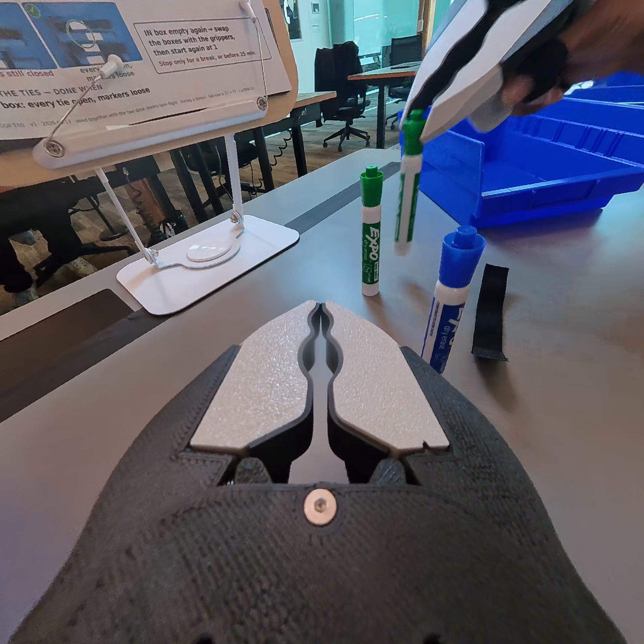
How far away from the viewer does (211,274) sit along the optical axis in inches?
13.65

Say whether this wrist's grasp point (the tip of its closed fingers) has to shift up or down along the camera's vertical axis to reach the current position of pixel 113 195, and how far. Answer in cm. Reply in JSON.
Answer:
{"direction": "up", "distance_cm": 12.1}

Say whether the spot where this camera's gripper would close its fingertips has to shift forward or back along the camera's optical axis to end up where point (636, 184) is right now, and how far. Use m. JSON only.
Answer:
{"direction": "forward", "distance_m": 0.176}

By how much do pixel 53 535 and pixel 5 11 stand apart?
34.6cm

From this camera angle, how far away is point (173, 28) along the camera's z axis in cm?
24.2

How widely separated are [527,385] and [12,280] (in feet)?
7.558

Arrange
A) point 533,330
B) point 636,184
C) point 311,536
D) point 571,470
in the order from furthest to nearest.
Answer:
point 636,184 > point 533,330 > point 571,470 > point 311,536

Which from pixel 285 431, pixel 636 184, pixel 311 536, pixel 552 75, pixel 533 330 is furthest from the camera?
pixel 636 184

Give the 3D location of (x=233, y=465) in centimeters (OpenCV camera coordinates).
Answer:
(-2.0, 3.2, 6.1)

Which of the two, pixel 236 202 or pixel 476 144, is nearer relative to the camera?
pixel 476 144

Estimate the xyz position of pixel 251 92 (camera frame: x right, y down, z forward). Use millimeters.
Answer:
(-76, -246, 289)

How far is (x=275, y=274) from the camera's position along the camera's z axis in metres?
0.338

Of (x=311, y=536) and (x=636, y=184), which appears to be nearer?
(x=311, y=536)

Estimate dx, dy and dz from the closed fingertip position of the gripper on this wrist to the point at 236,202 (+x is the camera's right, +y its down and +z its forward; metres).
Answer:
(-0.126, -0.168, 0.256)

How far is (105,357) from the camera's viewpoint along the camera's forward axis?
0.872 ft

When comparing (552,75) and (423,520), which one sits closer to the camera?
(423,520)

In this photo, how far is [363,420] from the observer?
0.231ft

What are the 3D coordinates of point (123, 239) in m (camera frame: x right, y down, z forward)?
(-1.694, -0.702, 2.303)

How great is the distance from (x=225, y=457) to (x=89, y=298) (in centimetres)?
40.0

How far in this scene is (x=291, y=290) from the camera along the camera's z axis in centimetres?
31.0

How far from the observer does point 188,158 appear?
2.135 m

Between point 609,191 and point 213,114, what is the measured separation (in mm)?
456

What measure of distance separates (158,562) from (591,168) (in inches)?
22.27

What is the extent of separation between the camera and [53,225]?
1414 millimetres

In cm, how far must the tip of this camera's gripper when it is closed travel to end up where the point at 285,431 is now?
8.5

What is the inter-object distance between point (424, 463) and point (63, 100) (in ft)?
1.103

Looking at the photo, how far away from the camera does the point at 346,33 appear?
481.9cm
